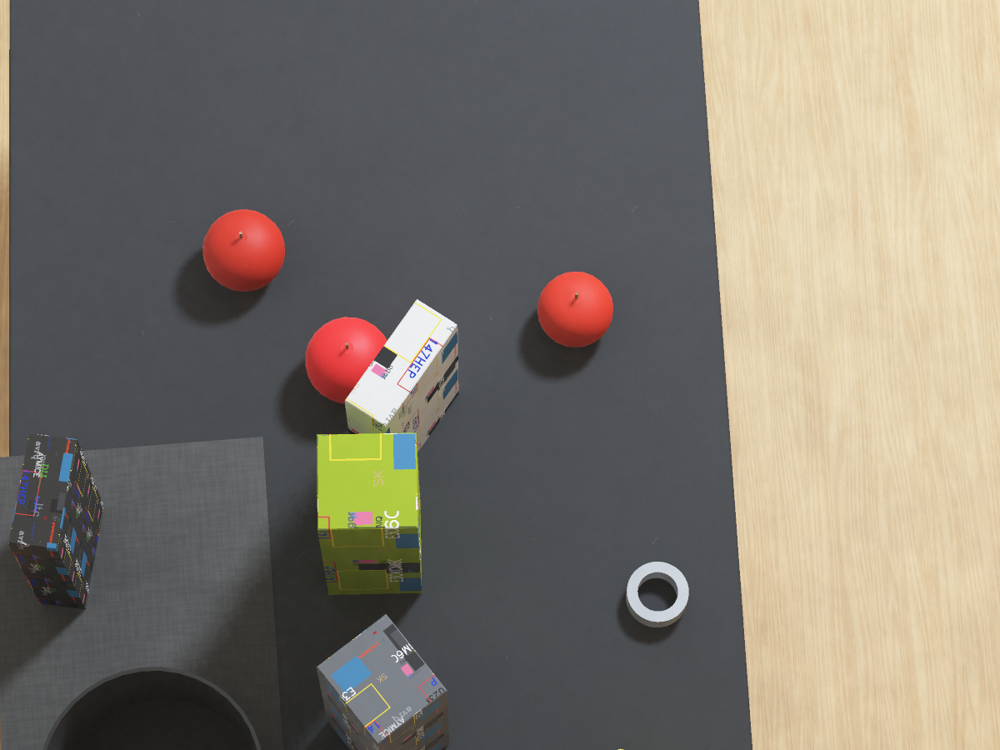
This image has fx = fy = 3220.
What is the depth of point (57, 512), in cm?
238.6
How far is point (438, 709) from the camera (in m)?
2.38
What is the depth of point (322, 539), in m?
2.40
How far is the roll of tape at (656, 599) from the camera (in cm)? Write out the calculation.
Physical size: about 5.2 cm
Edge pixels: (651, 626), (663, 563)
Apparent size = sqrt((663 - 651)^2 + (626 - 563)^2) = 64 px
Distance from the camera = focal length * physical size / apparent size = 3220 * 5.2 / 64 = 261.6 cm
